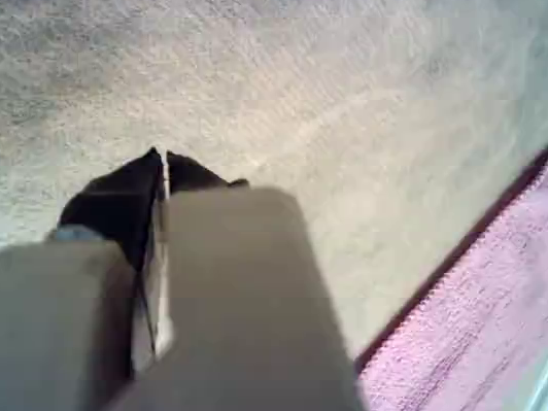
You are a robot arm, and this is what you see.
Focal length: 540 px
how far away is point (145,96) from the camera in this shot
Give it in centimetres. 9.1 cm
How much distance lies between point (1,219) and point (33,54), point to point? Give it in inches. 1.1 in
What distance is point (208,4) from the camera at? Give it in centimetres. 9.1 cm
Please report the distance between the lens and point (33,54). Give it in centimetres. 7.6 cm
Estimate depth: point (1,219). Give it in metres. 0.084 m
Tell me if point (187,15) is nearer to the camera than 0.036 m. no
